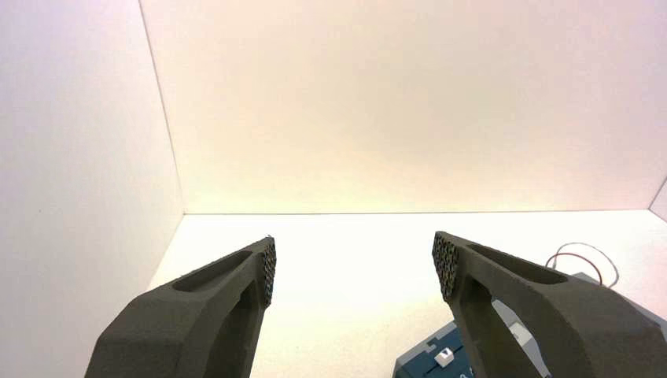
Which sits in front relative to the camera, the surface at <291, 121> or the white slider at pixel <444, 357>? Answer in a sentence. In this photo, of the surface at <291, 121> and the white slider at pixel <444, 357>, the one closer to the camera is the white slider at pixel <444, 357>.
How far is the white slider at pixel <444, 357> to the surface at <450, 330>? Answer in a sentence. The distance separating the white slider at pixel <444, 357> and the surface at <450, 330> is roughly 5.1 centimetres.
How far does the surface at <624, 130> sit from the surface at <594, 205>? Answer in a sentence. The estimated distance from the surface at <624, 130> to the surface at <594, 205> is 19.3 centimetres.
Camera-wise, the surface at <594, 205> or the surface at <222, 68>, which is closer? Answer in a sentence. The surface at <594, 205> and the surface at <222, 68> differ in depth, and the closer of them is the surface at <222, 68>.
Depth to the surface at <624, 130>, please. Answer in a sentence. In camera coordinates, the surface at <624, 130> has a depth of 72.8 centimetres.
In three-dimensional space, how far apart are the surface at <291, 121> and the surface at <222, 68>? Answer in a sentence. The distance from the surface at <291, 121> to the surface at <222, 68> is 15.9 centimetres.
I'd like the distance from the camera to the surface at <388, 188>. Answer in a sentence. Measured from the camera, the surface at <388, 188> is 77.3 centimetres away.
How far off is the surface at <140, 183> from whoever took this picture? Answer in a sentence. From the viewpoint of this photo, the surface at <140, 183> is 57.4 centimetres away.
